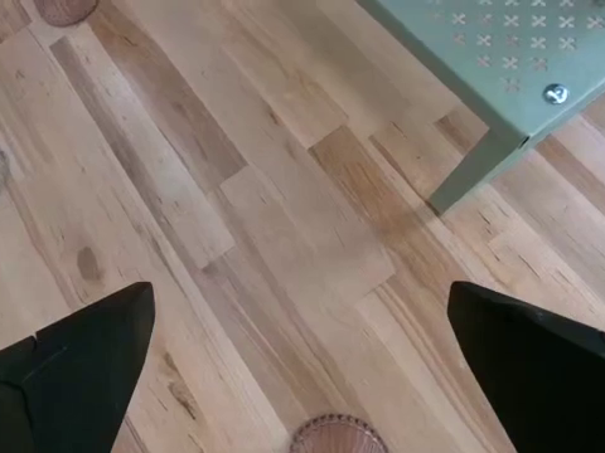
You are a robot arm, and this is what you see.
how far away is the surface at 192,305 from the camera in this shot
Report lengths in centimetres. 30.6
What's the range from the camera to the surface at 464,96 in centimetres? 19.2
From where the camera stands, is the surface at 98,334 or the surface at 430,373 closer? surface at 98,334
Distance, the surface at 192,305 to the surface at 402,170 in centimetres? 19.2
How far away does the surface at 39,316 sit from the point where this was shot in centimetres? 31.2
